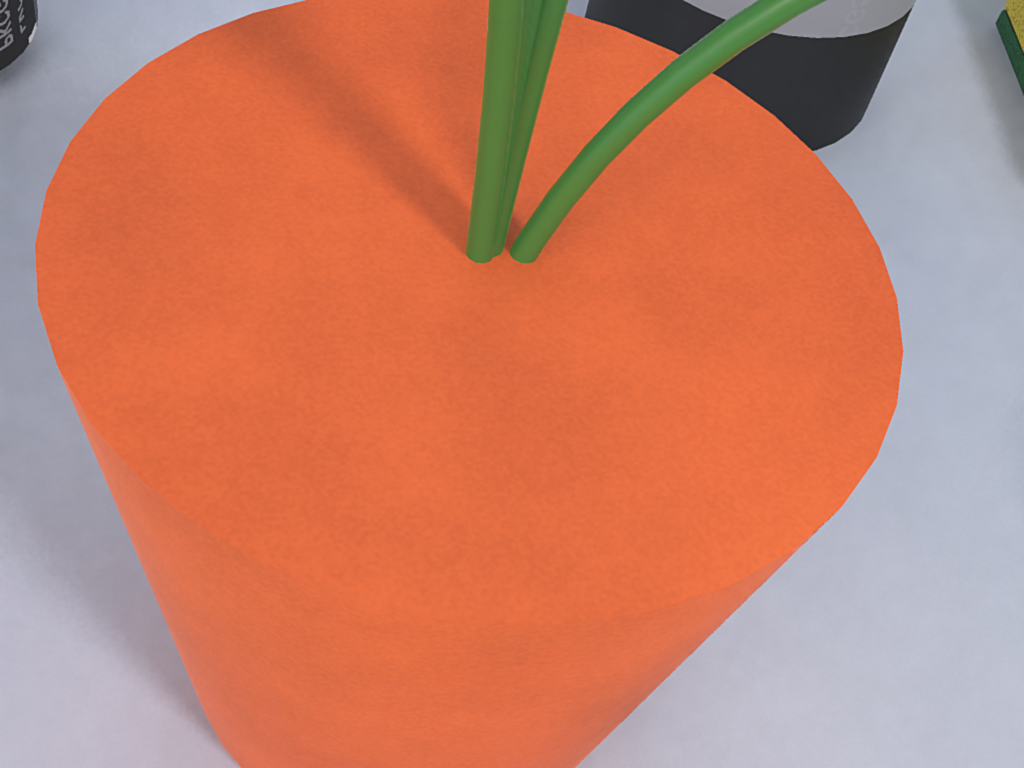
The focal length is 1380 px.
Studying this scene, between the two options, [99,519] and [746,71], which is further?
[746,71]

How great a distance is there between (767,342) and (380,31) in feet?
0.263

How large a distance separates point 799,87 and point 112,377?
24.9 centimetres

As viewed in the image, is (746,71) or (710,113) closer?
(710,113)

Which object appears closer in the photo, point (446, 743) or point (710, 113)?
point (446, 743)

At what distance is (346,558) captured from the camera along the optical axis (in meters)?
0.153

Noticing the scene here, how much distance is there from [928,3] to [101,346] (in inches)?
14.06

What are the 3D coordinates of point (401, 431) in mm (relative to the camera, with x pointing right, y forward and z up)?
(-13, 166, -6)

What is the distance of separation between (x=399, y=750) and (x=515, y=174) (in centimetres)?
8.3

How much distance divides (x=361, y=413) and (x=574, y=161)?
0.042 m

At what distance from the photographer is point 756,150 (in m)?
0.212

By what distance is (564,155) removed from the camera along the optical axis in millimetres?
204

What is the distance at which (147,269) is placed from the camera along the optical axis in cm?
17.6

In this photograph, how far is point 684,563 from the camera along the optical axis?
0.160 metres

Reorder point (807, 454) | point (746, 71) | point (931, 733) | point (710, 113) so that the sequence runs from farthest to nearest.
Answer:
point (746, 71) > point (931, 733) > point (710, 113) > point (807, 454)

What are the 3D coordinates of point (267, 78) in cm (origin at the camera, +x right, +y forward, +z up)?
(-3.6, 20.4, 4.5)

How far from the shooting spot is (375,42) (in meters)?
0.214

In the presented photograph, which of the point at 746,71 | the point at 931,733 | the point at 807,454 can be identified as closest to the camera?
the point at 807,454

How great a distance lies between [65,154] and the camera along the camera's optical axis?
187 mm

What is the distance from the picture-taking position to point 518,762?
20.6 cm

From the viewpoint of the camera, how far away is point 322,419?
0.165 m

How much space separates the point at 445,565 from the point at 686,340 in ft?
0.163

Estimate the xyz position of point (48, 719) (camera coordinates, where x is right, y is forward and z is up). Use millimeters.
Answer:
(-83, 246, -60)
